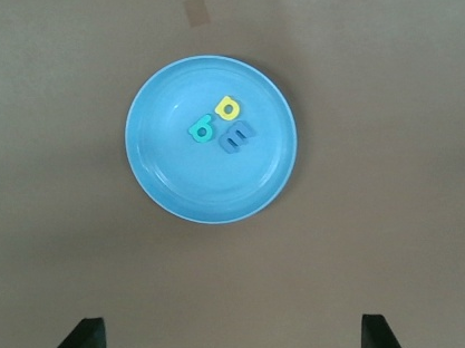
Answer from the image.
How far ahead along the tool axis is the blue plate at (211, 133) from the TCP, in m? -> 0.353m
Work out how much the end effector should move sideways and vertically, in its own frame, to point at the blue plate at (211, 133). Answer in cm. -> Left: 5.2cm, then up: 6.4cm
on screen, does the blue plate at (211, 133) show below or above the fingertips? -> Above
